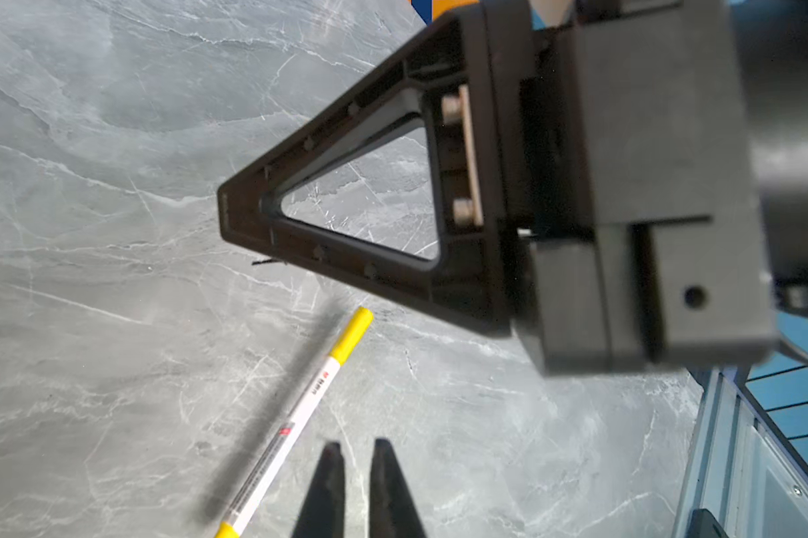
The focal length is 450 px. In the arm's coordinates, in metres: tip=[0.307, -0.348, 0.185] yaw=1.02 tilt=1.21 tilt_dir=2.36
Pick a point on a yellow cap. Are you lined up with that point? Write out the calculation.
Yellow cap: pixel (359, 319)
Spot straight below the gripper: (177, 532)
Error right in the picture: about 0.084 m
Error up in the picture: about 0.113 m
Picture right, in the arm's axes = (cos(yaw), sin(yaw)) = (cos(1.02), sin(1.02)) = (0.523, 0.852)
Picture up, in the arm's axes = (-sin(yaw), cos(yaw)) = (-0.852, 0.523)
Move = error right * picture right + error up * picture up = 0.084 * (0.523, 0.852) + 0.113 * (-0.852, 0.523) = (-0.052, 0.131) m
Goal = tip + move = (0.307, -0.348) + (-0.052, 0.131) = (0.255, -0.217) m
Distance to move = sqrt((-0.052)^2 + 0.131^2) = 0.141 m
Lined up (within 0.02 m)? 0.141 >= 0.02, so no
